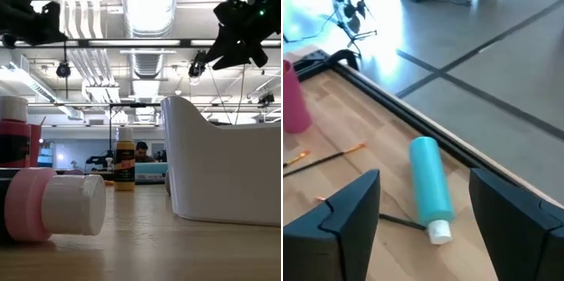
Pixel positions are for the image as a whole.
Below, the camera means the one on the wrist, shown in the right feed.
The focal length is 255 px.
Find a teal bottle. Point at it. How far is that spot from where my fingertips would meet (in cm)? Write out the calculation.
Where the fingertips would meet: at (431, 181), depth ≈ 10.9 cm
Teal bottle: at (430, 183), depth ≈ 35.3 cm
Ahead = object depth − fingertip depth = 35.3 − 10.9 = 24.4 cm
Right of the fingertips ≈ 2.2 cm
Down from the fingertips ≈ 4.5 cm
Distance = √(ahead² + right² + down²) = √(24.4² + 2.2² + 4.5²) = 24.9 cm
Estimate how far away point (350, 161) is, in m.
0.452
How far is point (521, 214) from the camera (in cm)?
6.9
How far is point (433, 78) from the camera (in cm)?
206.8
